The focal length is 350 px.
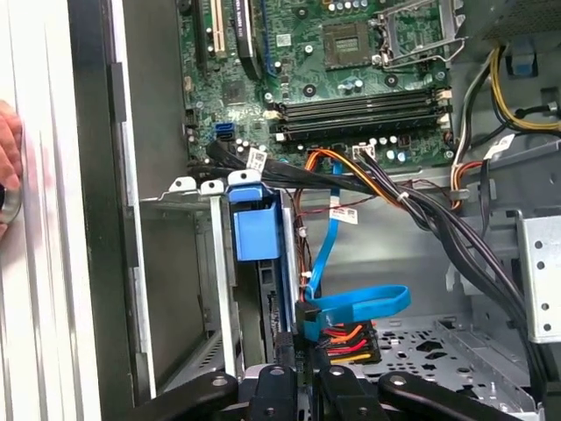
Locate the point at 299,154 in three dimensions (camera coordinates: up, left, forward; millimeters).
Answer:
(55, -19, 323)

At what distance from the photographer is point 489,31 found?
10.61 inches

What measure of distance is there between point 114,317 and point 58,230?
0.247 m

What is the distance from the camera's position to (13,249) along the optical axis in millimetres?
371

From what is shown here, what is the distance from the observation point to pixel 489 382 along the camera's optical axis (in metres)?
0.211

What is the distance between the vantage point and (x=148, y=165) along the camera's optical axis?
23.1 centimetres

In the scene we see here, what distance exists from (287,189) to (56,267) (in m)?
0.267

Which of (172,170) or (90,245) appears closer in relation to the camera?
(90,245)

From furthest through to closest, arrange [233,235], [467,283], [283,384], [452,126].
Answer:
[452,126]
[467,283]
[233,235]
[283,384]

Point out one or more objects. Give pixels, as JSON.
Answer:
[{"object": "cables", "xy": [351, 303]}]

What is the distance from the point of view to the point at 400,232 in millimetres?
333

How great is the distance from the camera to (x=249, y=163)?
0.260 metres

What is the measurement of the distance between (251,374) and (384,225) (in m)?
0.249

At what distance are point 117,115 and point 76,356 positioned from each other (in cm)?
30.0

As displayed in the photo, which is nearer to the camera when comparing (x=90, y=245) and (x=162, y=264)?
(x=90, y=245)

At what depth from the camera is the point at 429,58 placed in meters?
0.302

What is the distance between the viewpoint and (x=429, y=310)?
329 mm

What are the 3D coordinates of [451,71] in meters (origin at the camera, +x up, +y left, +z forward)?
(0.134, -0.162, 0.323)
